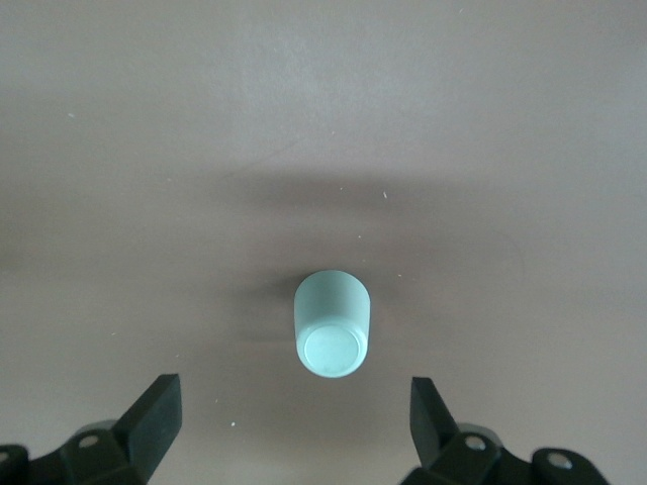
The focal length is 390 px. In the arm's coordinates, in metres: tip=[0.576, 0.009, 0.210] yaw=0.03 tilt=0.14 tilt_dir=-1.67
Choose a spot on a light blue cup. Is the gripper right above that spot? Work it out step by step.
Light blue cup: pixel (331, 298)
Going straight down, the gripper lands at: (316, 251)
Offset right in the picture ≈ 0.013 m
Offset up in the picture ≈ -0.026 m
Picture right, in the arm's axes = (cos(yaw), sin(yaw)) = (cos(0.03), sin(0.03)) = (1.000, 0.030)
Picture up, in the arm's axes = (-sin(yaw), cos(yaw)) = (-0.030, 1.000)
Move = offset right × picture right + offset up × picture up = 0.013 × (1.000, 0.030) + (-0.026) × (-0.030, 1.000) = (0.014, -0.026) m
New position = tip + move = (0.576, 0.009) + (0.014, -0.026) = (0.590, -0.017) m
Distance to move = √(0.014² + (-0.026)²) = 0.030 m
Lined up (within 0.02 m)? 0.030 ≥ 0.02, so no
